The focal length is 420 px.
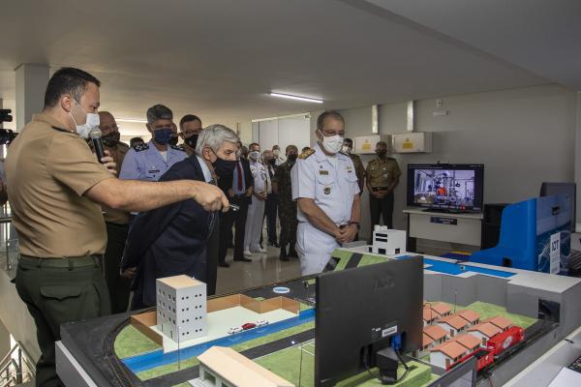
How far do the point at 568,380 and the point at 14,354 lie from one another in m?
4.28

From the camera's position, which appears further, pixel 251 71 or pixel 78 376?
pixel 251 71

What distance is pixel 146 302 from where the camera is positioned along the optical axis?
201 centimetres

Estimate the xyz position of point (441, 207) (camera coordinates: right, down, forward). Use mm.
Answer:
(2338, 218, 6520)

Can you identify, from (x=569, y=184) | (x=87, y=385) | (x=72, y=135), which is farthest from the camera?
(x=569, y=184)

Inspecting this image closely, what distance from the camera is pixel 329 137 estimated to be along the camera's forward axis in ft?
9.06

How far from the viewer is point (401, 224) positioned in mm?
7816

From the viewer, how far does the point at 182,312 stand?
1.26 metres

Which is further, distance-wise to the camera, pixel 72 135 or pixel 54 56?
pixel 54 56

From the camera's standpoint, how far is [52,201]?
161 cm

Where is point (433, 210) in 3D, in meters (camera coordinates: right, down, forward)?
(2.23, 0.27, 6.57)

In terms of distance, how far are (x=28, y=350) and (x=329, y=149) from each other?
299 cm

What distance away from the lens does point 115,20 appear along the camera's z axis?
344 cm

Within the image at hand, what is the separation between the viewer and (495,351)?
1206 millimetres

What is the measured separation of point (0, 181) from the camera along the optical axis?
9.29 ft

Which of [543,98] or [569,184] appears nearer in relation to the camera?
[569,184]

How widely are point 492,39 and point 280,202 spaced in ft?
12.6

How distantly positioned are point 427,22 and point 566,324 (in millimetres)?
1866

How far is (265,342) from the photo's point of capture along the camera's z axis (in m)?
1.28

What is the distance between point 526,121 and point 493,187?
110 cm

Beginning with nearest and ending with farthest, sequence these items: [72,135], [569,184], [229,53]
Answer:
[72,135] → [569,184] → [229,53]

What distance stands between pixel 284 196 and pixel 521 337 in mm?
4930

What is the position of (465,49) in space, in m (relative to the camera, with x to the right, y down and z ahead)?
(1.76, -1.45, 4.24)
